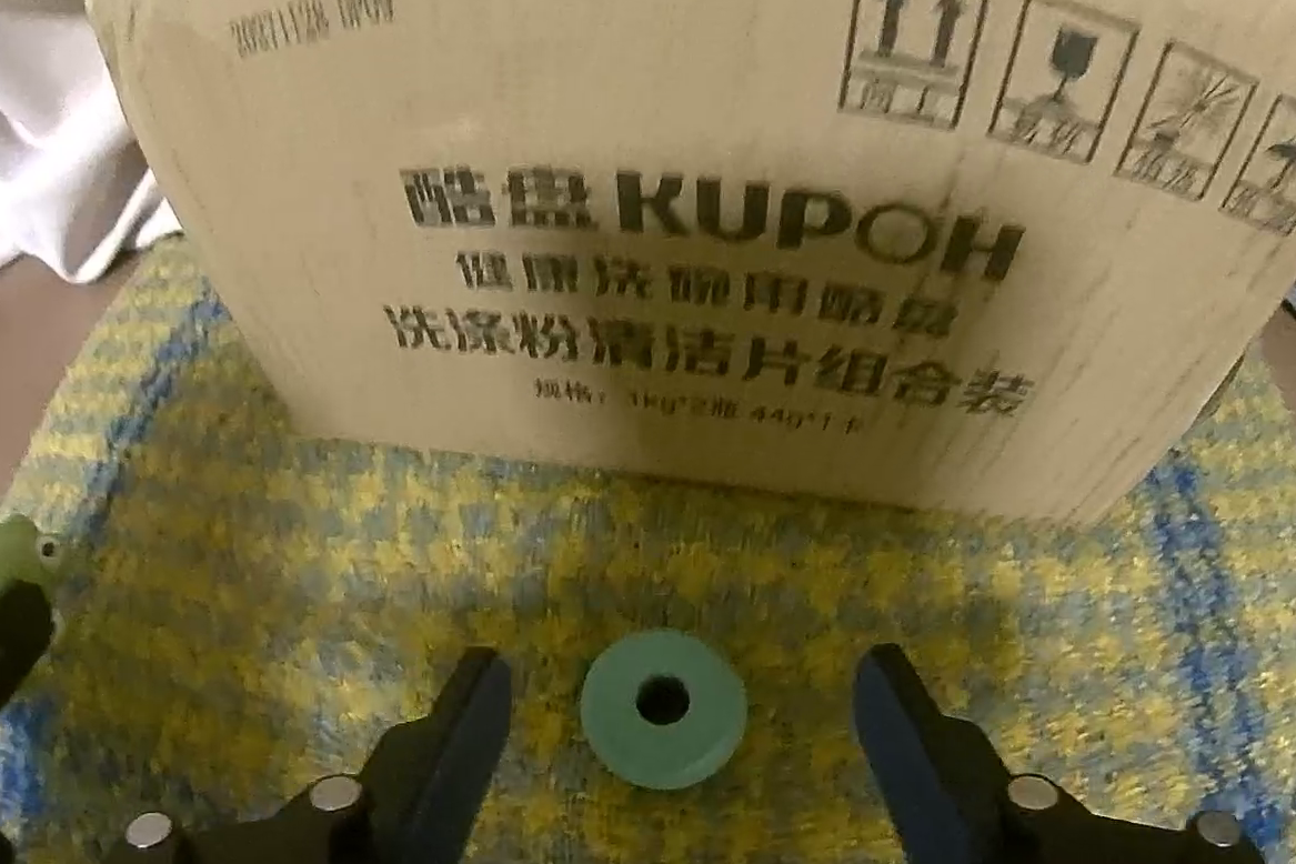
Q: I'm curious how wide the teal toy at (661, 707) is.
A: 3.4 cm
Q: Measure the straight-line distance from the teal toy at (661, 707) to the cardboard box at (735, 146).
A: 11.0 cm
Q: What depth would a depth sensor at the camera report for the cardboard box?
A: 9.1 cm
